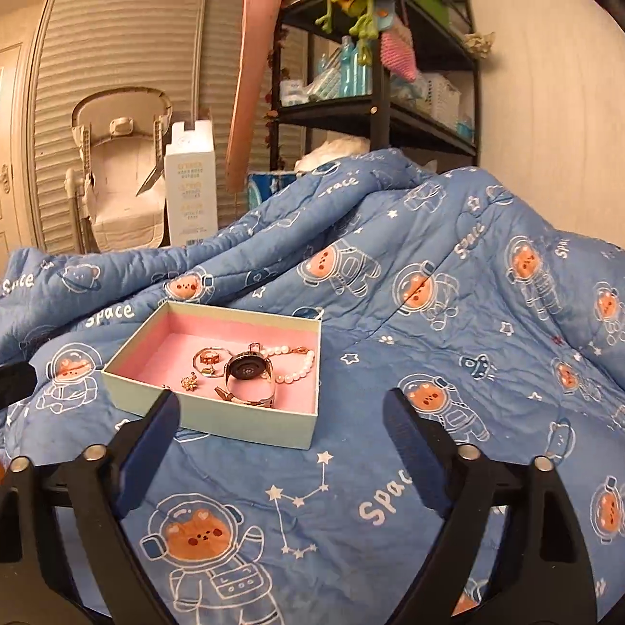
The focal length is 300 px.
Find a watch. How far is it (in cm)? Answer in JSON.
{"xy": [247, 365], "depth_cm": 30.5}
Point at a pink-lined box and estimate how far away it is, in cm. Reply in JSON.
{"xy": [156, 356], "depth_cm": 33.9}
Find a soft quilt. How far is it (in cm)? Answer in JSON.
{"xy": [519, 332], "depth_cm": 34.5}
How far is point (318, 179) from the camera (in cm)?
52.3
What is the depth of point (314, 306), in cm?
42.8
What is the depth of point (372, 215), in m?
0.455
